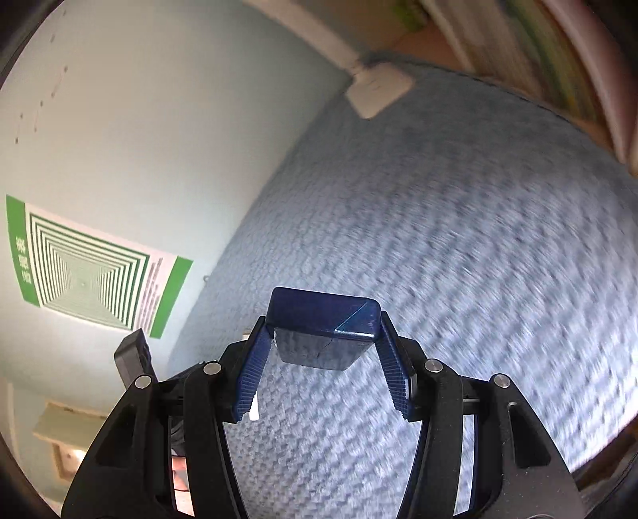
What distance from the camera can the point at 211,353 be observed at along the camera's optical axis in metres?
0.642

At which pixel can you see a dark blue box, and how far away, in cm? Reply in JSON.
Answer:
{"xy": [323, 315], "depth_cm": 11.1}

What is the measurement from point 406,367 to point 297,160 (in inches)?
21.77

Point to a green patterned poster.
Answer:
(87, 275)

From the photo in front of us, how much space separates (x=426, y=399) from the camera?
66 mm

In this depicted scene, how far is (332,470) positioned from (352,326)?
331mm

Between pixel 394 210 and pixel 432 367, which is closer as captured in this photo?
pixel 432 367

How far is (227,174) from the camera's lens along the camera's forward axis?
0.516m

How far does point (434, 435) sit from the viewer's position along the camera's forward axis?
0.151 ft

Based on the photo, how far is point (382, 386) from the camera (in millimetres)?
277

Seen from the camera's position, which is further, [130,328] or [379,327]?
[130,328]

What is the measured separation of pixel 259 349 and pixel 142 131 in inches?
20.26

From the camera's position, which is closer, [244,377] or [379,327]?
[244,377]

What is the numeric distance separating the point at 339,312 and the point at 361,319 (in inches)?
0.42

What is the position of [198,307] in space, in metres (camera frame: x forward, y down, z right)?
(0.712, 0.149, -0.401)

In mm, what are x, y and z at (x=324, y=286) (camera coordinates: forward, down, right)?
(413, 42, 4)

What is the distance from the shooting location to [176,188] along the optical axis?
1.551ft

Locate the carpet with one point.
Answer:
(458, 239)

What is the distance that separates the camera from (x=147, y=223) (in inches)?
19.10

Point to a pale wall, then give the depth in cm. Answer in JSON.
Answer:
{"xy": [139, 119], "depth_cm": 32.2}

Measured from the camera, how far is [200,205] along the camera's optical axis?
1.750 feet
